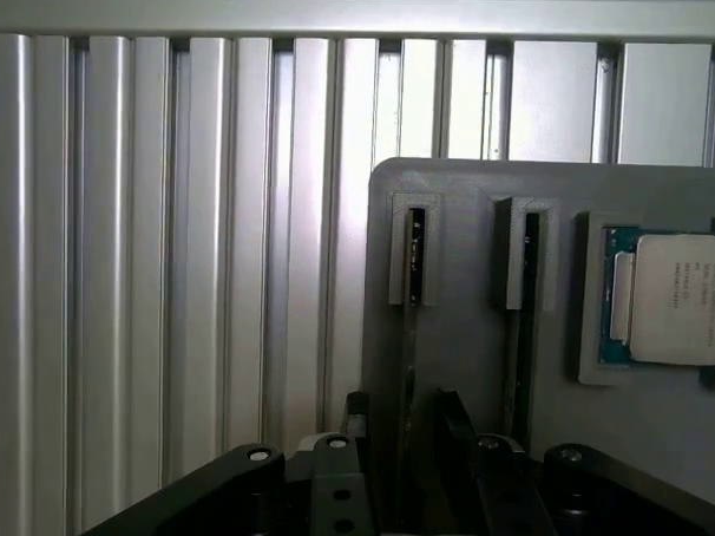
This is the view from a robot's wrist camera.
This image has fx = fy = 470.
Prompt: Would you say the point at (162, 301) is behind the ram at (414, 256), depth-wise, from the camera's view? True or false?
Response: True.

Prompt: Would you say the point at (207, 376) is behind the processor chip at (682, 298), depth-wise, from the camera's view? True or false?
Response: True.

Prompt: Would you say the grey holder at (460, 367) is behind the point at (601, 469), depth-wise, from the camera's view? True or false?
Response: True.

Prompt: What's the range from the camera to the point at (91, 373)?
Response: 184 mm from the camera.

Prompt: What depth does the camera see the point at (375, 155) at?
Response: 172 mm.

